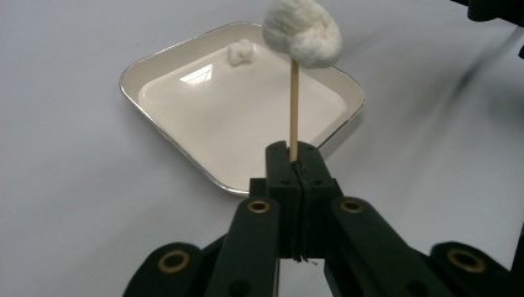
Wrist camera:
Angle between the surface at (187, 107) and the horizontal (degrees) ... 0
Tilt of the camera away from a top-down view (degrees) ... 38
